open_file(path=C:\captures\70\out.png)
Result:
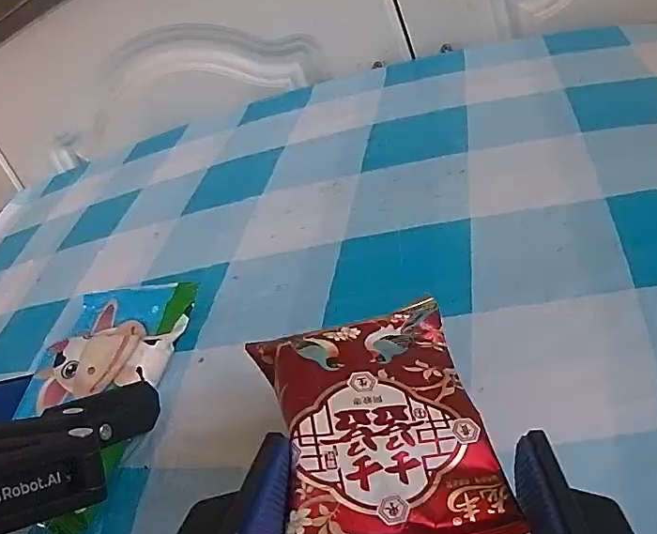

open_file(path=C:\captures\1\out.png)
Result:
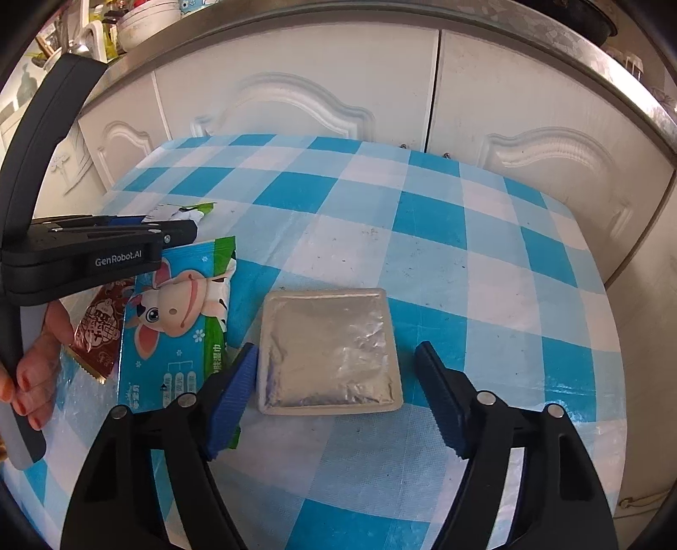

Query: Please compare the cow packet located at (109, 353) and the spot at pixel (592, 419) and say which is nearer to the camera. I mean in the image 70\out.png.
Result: The spot at pixel (592, 419).
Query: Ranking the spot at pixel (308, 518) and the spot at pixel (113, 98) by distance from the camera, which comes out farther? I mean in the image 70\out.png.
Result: The spot at pixel (113, 98).
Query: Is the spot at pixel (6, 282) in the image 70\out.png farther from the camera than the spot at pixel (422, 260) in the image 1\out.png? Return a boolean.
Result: True
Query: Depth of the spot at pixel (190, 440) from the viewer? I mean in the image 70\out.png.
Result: 19.6 cm.
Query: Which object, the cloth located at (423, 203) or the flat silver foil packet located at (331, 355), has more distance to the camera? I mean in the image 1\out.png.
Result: The cloth.
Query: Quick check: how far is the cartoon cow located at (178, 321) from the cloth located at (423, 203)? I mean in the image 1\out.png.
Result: 19.5 cm.
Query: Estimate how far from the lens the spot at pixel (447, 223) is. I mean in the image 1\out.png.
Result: 18.8 cm.
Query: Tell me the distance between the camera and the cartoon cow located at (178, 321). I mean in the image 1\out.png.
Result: 11.5 cm.
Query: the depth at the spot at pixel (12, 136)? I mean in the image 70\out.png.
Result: 50.7 cm.
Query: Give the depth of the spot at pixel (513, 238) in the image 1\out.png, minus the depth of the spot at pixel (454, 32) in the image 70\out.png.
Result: -21.4 cm.
